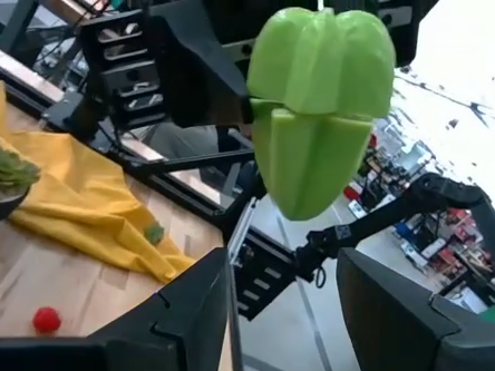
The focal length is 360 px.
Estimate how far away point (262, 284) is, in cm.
91.6
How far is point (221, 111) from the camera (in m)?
0.15
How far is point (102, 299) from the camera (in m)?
0.46
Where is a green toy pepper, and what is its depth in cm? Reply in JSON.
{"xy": [322, 62], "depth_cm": 10.4}
